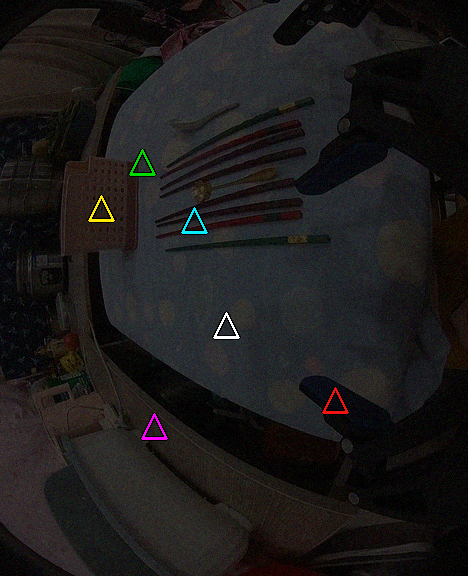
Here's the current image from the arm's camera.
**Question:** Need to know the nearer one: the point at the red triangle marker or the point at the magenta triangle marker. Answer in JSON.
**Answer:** {"value": "point at the red triangle marker"}

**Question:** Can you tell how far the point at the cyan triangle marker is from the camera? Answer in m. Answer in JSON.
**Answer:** {"value_m": 0.284}

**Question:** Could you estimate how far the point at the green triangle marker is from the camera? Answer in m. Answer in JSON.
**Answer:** {"value_m": 0.352}

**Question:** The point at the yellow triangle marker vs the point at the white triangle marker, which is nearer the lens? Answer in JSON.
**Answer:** {"value": "point at the white triangle marker"}

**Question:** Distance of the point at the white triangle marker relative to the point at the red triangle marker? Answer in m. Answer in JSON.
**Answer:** {"value_m": 0.198}

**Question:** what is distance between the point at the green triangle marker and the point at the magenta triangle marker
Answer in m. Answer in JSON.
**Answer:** {"value_m": 0.489}

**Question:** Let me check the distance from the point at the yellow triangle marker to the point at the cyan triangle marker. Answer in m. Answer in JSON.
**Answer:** {"value_m": 0.195}

